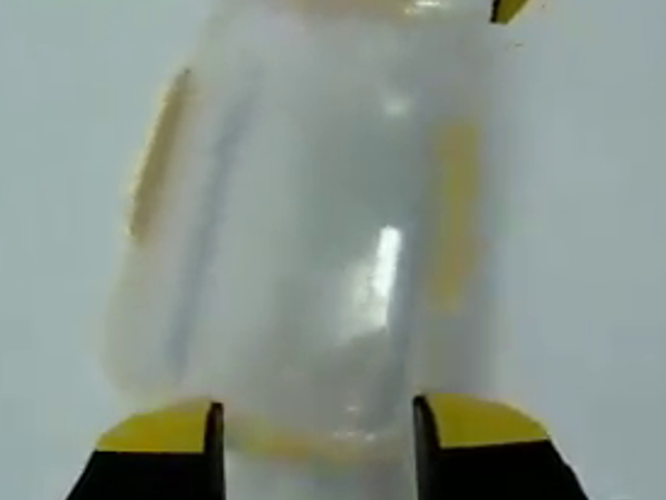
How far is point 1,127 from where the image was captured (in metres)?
0.264

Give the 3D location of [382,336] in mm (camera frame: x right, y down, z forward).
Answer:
(22, 39, 230)

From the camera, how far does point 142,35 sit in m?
0.272

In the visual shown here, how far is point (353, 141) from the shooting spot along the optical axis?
251mm

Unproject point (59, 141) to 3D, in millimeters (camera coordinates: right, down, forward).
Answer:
(-156, -56, 259)

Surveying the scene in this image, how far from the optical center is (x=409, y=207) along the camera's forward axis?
0.242 meters

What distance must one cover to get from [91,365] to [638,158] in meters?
0.301

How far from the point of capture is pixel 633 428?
0.698 ft

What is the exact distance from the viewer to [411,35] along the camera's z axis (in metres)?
0.263

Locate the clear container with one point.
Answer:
[305, 222]

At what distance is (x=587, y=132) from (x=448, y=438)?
0.691 ft

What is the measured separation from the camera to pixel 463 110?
252 millimetres

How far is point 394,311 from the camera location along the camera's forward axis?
9.14 inches

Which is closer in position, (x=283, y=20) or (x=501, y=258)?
(x=501, y=258)

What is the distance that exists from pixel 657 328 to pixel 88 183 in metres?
0.305

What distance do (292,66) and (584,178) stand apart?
165 millimetres
